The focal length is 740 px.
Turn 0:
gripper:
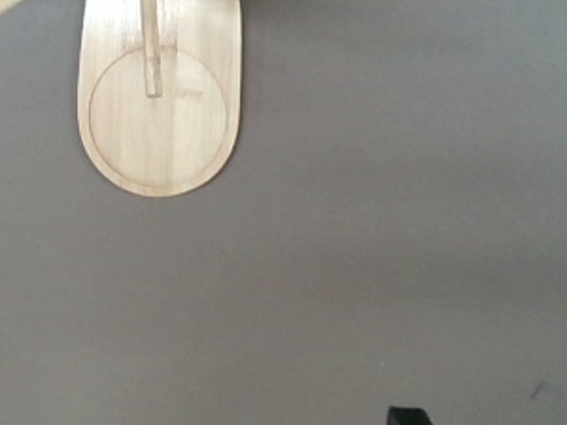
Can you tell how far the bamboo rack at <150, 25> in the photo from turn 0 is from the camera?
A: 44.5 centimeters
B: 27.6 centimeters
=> A
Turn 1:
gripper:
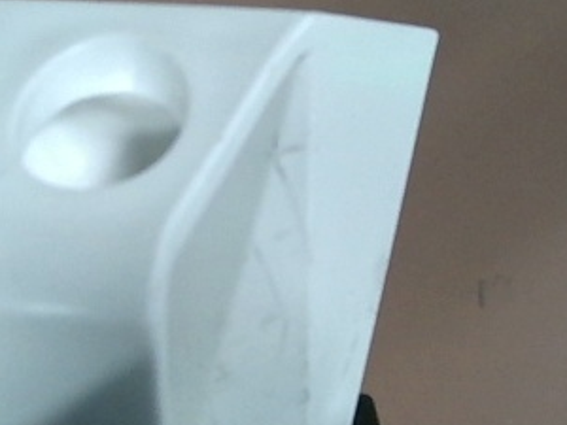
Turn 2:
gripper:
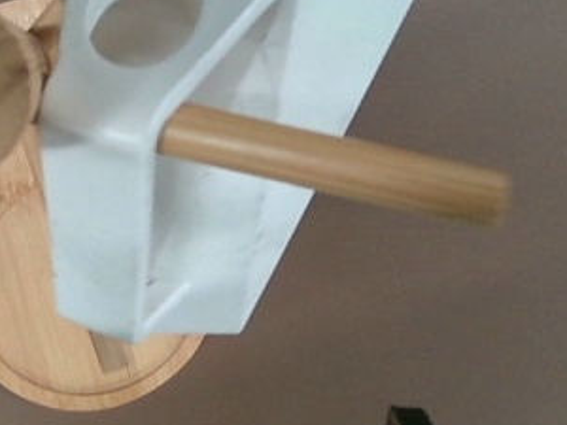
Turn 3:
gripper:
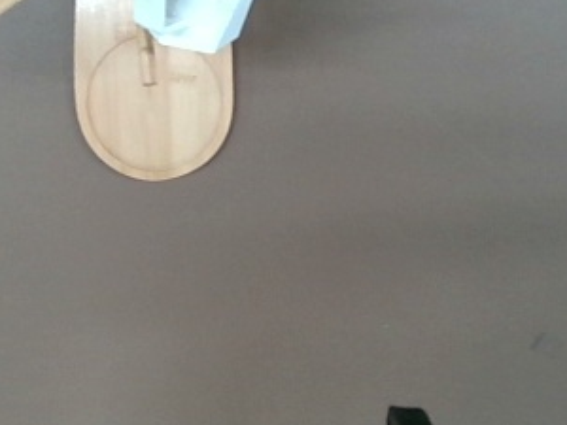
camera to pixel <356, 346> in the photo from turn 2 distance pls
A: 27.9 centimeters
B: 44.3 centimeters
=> B
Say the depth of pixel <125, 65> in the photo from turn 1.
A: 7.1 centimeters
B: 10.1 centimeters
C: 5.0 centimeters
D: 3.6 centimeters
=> B
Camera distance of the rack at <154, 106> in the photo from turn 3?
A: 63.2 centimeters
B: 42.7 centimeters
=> A
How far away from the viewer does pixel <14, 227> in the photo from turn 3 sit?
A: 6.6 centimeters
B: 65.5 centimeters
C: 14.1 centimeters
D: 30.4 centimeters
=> B
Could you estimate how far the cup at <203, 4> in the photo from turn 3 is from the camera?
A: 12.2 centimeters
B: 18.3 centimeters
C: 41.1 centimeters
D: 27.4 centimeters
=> C
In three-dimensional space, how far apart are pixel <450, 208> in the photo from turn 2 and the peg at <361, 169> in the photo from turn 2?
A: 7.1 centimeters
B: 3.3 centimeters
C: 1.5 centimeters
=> C
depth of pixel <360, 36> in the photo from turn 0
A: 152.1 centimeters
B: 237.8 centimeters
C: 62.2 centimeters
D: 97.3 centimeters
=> C
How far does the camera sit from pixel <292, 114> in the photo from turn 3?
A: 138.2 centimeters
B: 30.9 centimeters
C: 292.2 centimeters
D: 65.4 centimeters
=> D
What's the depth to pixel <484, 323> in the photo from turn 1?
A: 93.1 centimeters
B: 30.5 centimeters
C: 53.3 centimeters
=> C
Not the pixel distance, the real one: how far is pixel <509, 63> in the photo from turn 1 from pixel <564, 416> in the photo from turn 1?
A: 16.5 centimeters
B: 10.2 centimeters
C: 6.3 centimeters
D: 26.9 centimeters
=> D
